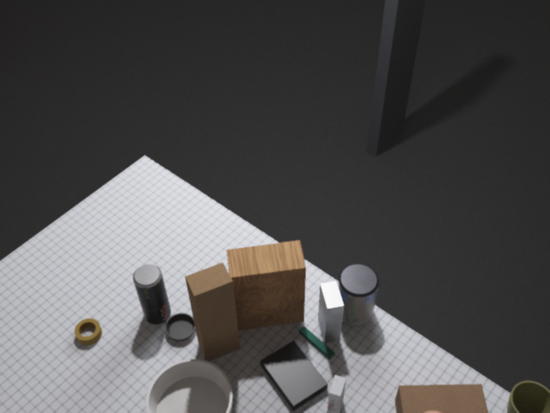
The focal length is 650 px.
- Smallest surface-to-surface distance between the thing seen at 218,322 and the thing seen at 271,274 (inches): 0.3 in
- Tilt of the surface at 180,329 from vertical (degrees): 90°
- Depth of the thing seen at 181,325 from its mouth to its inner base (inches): 0.6 in
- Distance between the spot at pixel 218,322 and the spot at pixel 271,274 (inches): 4.9 in
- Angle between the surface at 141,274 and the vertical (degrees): 90°
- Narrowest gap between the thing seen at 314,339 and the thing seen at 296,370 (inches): 1.1 in
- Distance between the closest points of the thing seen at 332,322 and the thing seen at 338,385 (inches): 4.2 in
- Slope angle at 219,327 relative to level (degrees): 90°
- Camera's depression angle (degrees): 49°
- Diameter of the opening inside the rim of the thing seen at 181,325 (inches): 2.1 in
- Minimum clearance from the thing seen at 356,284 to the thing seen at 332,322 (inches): 0.3 in
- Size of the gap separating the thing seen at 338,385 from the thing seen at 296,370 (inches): 0.6 in
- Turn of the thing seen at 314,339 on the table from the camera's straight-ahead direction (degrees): 43°
